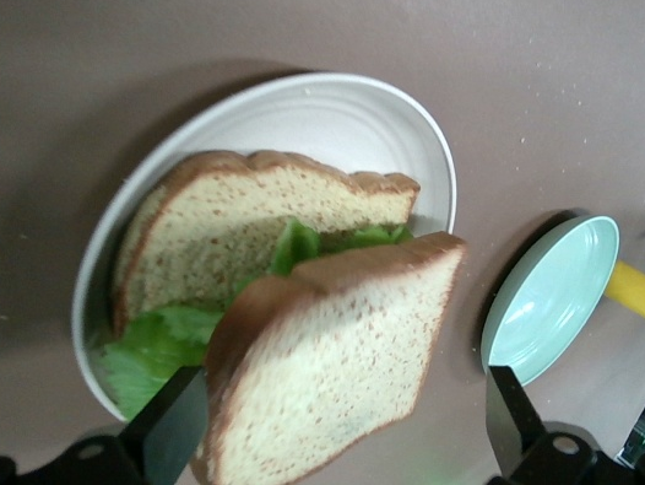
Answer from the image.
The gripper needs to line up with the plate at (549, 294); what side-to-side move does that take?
Right: 18.7 cm
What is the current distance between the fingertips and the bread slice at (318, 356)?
2.5 cm
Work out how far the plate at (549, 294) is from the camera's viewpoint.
49.0 cm
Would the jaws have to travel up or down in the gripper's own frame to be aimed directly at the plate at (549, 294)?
Down
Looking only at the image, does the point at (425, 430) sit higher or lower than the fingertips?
Lower
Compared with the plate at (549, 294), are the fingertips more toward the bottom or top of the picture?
Bottom
